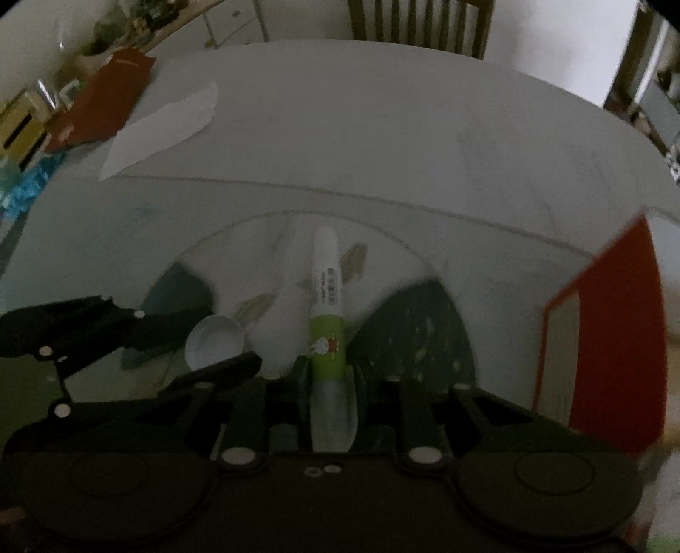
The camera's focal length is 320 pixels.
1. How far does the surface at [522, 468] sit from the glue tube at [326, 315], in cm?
11.7 cm.
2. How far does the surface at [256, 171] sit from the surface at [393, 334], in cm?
17.2 cm.
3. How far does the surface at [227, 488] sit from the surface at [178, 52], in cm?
88.3 cm.
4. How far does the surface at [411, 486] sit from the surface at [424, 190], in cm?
20.9 cm.
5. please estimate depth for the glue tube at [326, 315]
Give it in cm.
15.3 cm.
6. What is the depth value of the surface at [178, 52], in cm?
54.9 cm.
